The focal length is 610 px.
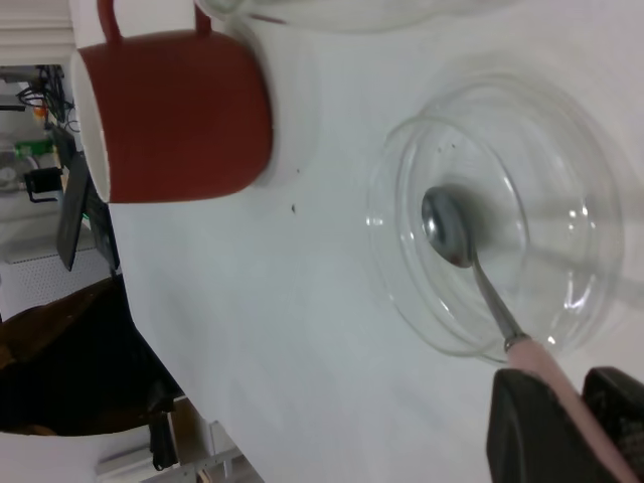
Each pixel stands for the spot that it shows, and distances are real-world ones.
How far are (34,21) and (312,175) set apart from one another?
72.3 cm

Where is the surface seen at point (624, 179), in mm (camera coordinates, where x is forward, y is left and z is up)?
(153, -76, 17)

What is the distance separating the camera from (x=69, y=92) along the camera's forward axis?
5.262 feet

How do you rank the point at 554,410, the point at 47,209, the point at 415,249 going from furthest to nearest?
the point at 47,209 → the point at 415,249 → the point at 554,410

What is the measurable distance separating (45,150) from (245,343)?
220.2 centimetres

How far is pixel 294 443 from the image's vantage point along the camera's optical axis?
1.361ft

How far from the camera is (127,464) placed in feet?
10.724

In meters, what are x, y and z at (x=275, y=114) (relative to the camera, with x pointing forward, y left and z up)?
(0.326, 0.022, 0.071)

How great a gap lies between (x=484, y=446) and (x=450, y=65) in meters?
0.137

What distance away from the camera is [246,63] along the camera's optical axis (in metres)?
0.322

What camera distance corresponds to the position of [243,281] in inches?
17.11

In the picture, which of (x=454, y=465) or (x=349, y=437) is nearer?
(x=454, y=465)

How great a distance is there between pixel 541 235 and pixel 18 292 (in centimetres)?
302.3

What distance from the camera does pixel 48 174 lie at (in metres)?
2.320

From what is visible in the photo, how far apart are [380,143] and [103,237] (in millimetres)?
1274

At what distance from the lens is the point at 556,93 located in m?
0.166

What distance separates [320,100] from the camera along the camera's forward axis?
280 mm

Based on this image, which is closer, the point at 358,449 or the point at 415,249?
the point at 415,249

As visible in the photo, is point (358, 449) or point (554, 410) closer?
point (554, 410)

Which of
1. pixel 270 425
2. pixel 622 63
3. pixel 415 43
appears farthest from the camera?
pixel 270 425

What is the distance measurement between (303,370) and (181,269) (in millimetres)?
260

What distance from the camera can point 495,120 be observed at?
0.187 meters

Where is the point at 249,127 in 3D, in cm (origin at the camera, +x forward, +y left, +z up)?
(31.9, 3.5, 6.3)
